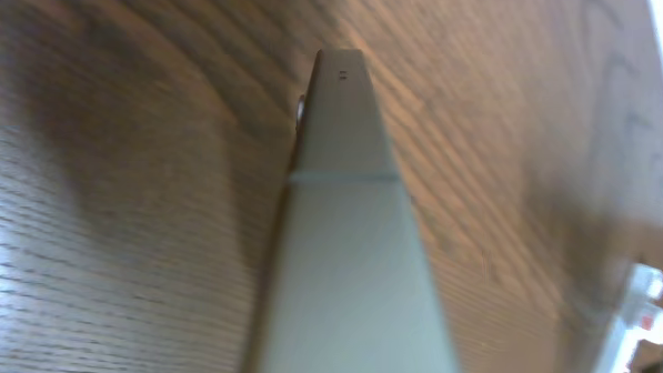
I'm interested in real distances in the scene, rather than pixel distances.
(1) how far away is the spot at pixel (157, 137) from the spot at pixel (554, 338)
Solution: 47.7 centimeters
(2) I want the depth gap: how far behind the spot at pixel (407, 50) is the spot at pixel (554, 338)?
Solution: 22.0 centimeters
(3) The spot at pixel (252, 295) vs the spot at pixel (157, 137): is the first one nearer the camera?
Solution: no
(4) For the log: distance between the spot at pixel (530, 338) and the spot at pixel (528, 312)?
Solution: 3.7 centimeters
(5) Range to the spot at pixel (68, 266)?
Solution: 12.9 centimeters
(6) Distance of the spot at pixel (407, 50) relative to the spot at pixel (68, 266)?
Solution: 18.3 centimeters
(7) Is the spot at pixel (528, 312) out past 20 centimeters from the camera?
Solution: yes
